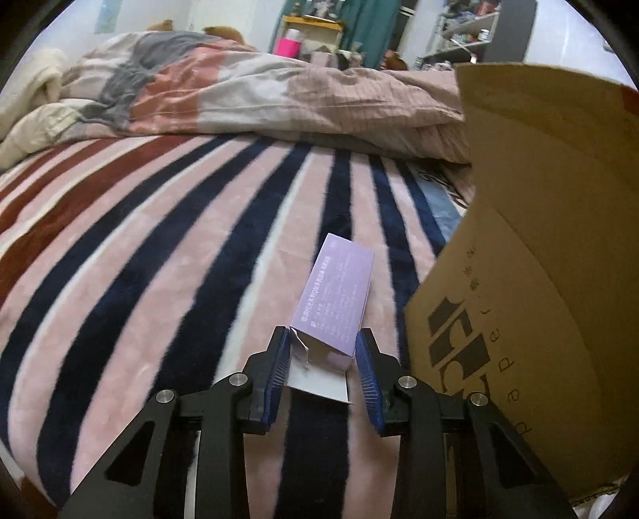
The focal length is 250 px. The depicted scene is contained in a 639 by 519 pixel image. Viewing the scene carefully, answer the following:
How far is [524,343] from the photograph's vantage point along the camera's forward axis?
0.200 ft

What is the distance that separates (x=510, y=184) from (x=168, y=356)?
0.181 m

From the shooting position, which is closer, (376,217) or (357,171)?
(376,217)

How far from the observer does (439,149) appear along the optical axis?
0.413 m

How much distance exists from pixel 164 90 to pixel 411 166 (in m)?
0.543

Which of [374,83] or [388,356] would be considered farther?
[374,83]

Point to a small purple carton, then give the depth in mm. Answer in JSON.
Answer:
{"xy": [336, 298], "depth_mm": 141}

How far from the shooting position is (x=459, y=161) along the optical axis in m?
0.426

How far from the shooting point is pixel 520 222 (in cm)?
6.9

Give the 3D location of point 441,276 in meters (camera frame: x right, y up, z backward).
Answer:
(0.074, -0.002, -0.136)

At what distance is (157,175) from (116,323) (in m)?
0.199

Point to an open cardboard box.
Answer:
(531, 280)

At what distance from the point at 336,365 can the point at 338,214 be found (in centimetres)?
16.7

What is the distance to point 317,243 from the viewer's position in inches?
8.22

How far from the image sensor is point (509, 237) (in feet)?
0.257

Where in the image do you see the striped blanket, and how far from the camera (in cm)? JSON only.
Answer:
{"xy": [180, 256], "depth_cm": 16.1}

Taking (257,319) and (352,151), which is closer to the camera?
(257,319)

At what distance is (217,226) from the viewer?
0.193m

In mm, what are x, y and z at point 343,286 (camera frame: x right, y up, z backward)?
(15, -9, -149)

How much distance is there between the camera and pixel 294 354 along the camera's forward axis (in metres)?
0.122
